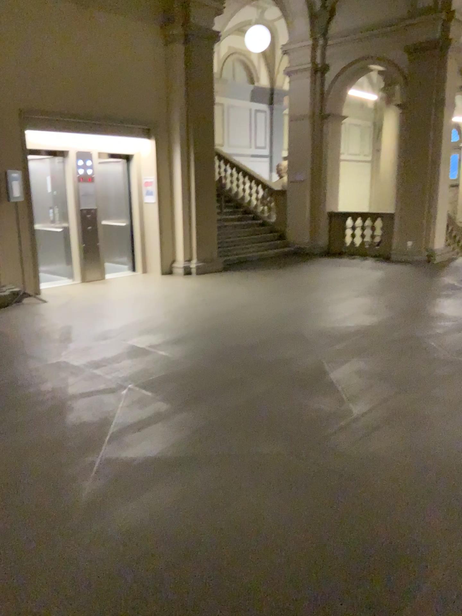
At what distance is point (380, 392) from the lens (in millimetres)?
3957

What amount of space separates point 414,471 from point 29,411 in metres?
2.59

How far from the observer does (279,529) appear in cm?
238

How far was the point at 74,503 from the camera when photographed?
102 inches

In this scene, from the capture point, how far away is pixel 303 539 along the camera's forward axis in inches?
91.2

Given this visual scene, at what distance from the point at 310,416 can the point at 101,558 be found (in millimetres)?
1786

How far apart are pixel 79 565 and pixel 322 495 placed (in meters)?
1.22

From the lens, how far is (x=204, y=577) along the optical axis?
2084mm

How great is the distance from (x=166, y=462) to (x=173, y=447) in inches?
6.9

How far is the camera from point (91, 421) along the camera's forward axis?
3.51 m

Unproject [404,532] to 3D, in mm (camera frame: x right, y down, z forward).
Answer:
(796, 1054, 2348)

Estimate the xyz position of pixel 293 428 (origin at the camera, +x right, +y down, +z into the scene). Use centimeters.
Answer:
(42, 84, 339)

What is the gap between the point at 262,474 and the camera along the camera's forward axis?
2.86 m

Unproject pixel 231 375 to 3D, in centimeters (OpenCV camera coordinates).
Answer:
(1, 63, 436)

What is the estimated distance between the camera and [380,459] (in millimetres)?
2982

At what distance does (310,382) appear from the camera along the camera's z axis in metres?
4.17
